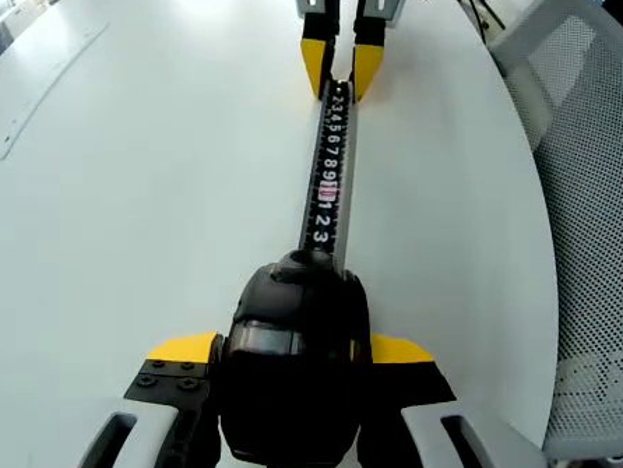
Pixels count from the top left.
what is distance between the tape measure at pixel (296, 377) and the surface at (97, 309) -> 165 millimetres
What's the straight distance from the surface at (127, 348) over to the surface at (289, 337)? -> 141 millimetres
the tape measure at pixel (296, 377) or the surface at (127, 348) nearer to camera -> The tape measure at pixel (296, 377)
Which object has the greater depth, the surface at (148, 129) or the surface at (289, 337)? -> The surface at (148, 129)
